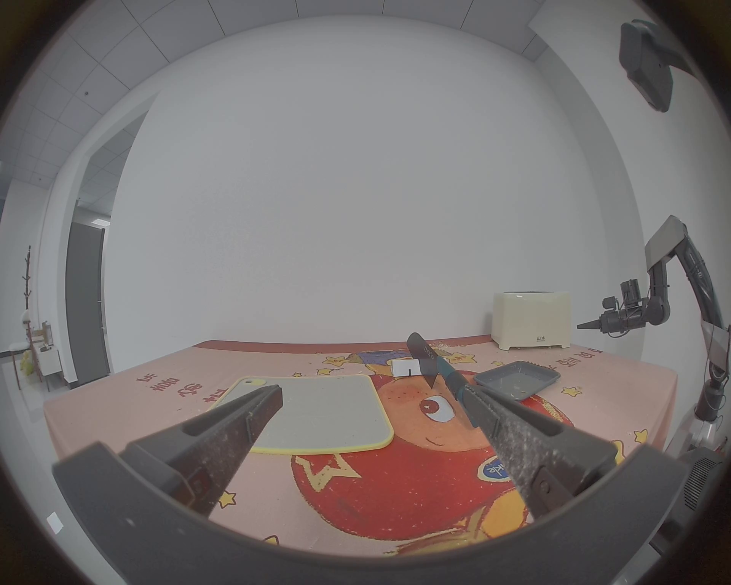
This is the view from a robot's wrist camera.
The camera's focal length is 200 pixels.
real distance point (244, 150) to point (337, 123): 0.389 metres
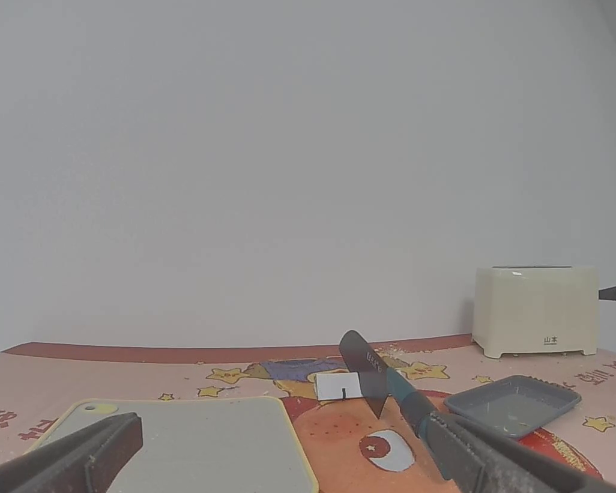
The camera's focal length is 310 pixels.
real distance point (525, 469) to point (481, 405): 0.333 metres
